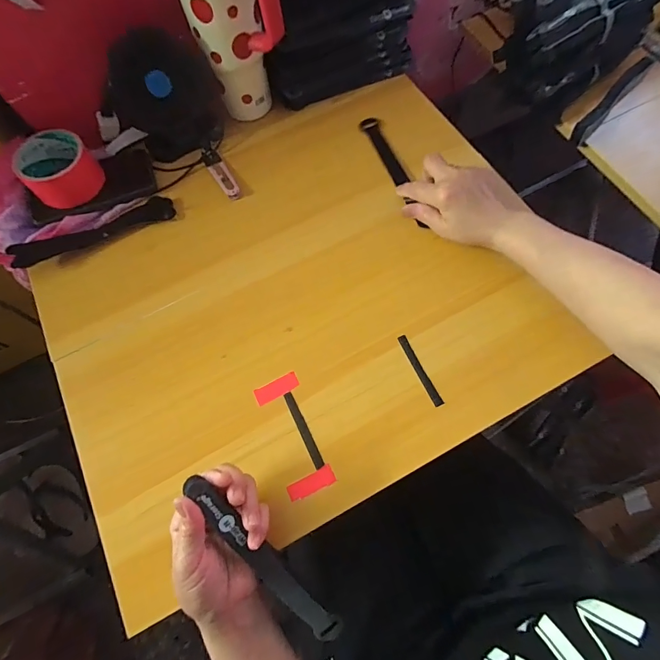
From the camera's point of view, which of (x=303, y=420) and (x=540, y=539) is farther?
(x=540, y=539)

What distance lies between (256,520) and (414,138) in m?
0.51

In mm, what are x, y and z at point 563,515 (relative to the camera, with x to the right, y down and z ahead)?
(288, 228, 470)

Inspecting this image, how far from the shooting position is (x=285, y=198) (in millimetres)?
502

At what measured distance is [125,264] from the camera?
491 mm

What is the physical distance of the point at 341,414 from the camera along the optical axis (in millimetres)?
408

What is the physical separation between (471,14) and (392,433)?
2.404 feet

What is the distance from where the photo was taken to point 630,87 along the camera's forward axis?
55.5 centimetres

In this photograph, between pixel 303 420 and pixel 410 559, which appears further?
pixel 410 559

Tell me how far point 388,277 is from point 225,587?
0.34 metres

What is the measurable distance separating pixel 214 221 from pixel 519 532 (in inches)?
21.63

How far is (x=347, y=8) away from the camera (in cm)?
55.6

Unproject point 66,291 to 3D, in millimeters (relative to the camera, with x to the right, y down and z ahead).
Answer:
(-330, -48, 479)

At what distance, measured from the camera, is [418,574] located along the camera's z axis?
480 mm

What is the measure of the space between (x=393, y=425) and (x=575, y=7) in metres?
0.57

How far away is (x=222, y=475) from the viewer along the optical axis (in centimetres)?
32.3

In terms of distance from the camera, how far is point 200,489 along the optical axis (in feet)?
1.03

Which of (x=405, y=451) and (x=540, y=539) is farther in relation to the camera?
(x=540, y=539)

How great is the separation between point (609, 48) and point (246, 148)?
525 mm

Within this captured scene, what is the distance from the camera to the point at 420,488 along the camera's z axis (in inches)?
21.13

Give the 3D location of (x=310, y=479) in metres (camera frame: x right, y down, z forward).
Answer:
(-0.020, 0.150, 0.384)

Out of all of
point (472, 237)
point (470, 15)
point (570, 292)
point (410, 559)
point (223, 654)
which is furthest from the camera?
point (470, 15)

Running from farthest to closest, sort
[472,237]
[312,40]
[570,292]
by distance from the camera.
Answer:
[312,40]
[472,237]
[570,292]
